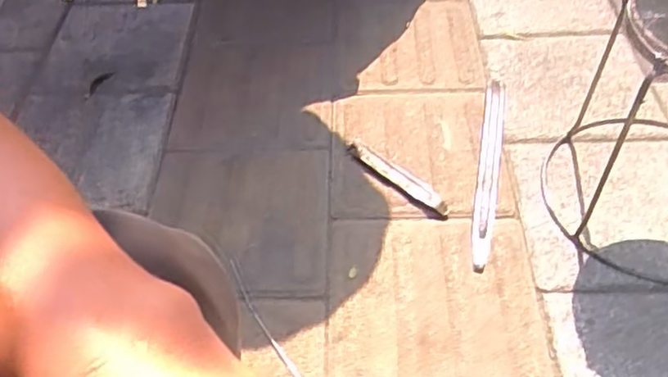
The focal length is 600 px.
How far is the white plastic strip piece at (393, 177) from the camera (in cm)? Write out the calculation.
Opposite edges: (347, 145), (448, 209)
Physical size ~ 16.6 cm
Size in pixels = sqrt((448 - 347)**2 + (209 - 145)**2) = 120 px
Distance from the camera = focal length * physical size / size in pixels = 600 * 16.6 / 120 = 83.0 cm
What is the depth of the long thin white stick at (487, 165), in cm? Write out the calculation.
Opposite edges: (497, 81), (477, 272)
Physical size ~ 26.6 cm
Size in pixels = sqrt((497 - 477)**2 + (272 - 81)**2) = 192 px
Distance from the camera = focal length * physical size / size in pixels = 600 * 26.6 / 192 = 83.1 cm
